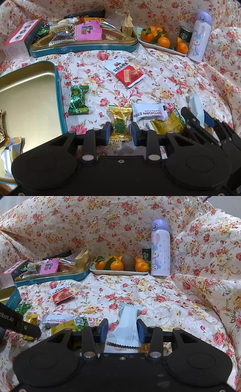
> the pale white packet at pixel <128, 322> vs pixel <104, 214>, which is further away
Pixel <104, 214>
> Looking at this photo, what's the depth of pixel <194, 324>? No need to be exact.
16 centimeters
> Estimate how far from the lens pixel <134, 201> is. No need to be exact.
29 centimeters
